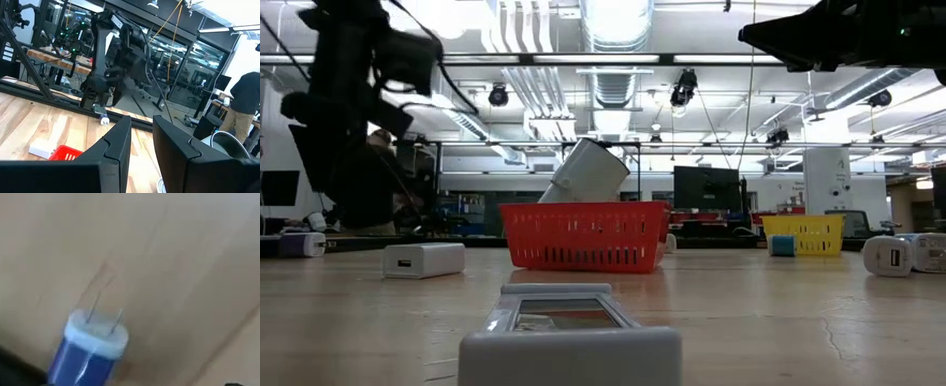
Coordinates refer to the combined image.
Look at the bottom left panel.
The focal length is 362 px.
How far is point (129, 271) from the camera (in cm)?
17.7
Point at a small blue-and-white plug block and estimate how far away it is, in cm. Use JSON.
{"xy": [88, 357], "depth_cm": 17.0}
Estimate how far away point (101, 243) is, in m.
0.173
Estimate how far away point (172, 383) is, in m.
0.197
